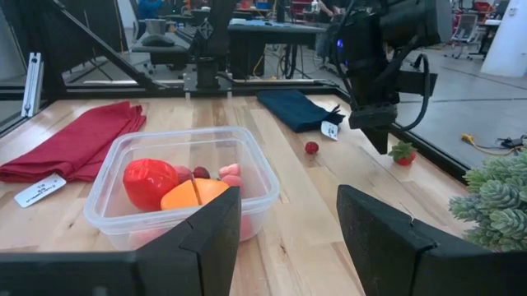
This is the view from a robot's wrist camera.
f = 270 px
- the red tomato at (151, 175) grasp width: 2.0 inches
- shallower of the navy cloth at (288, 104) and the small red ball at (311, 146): the small red ball
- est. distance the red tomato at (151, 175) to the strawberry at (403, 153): 15.0 inches
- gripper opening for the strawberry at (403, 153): 1.4 inches
